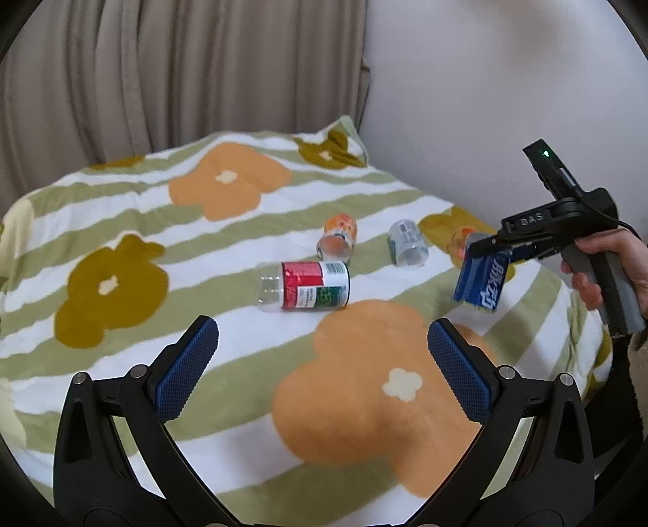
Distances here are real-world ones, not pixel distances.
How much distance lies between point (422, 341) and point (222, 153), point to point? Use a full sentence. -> A string stretched from point (422, 341) to point (222, 153) would measure 24.6 inches.
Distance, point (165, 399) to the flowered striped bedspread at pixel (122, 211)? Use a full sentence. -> The distance separating point (165, 399) and the flowered striped bedspread at pixel (122, 211) is roughly 21.5 inches.
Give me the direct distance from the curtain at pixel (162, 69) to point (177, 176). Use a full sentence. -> Between the curtain at pixel (162, 69) and point (177, 176), the distance is 15.8 inches.
